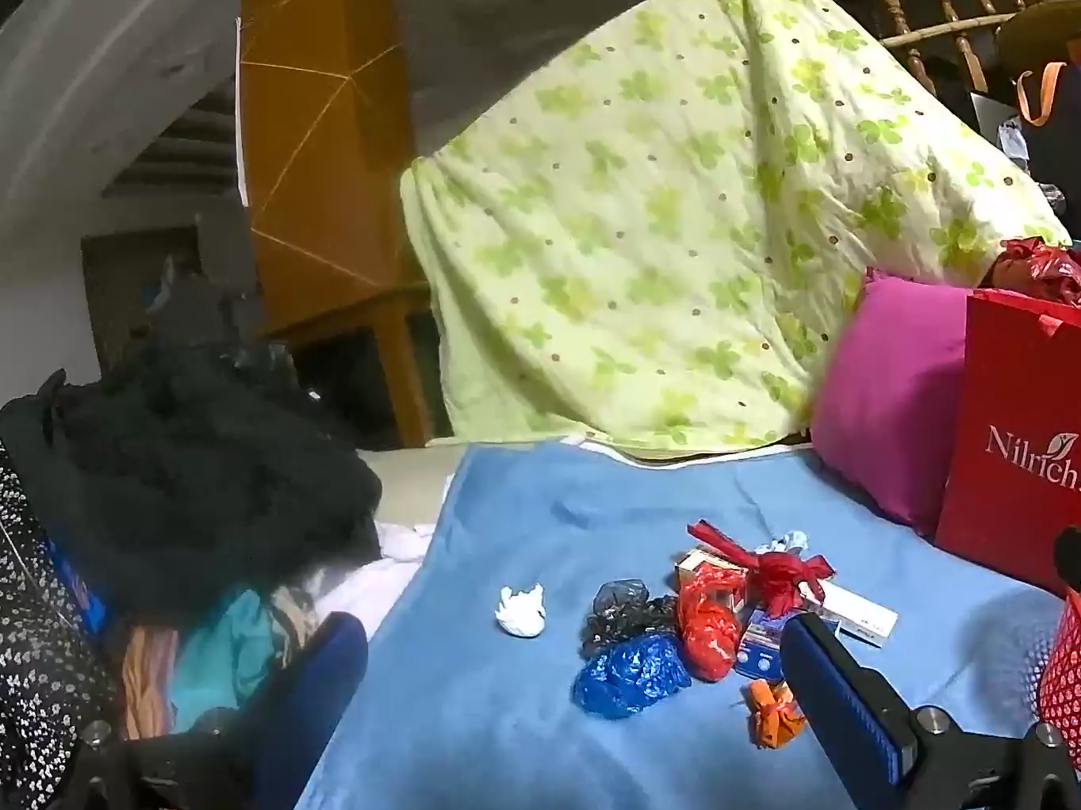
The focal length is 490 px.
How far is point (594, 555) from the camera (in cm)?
68.1
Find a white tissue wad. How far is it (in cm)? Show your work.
Position in the image: (522, 611)
Edges: (494, 614), (546, 610)
Span in the image = sqrt((546 - 494)^2 + (614 - 610)^2) = 52 px
True span ≈ 6.1 cm
Depth = focal length * true span / span in the image = 490 * 6.1 / 52 = 57.5 cm
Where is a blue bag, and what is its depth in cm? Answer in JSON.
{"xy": [631, 674], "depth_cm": 40.2}
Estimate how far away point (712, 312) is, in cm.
107.5
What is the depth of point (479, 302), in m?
1.085
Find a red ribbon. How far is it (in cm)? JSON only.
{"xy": [770, 567], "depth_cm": 45.9}
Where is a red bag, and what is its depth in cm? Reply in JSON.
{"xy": [708, 631], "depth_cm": 42.5}
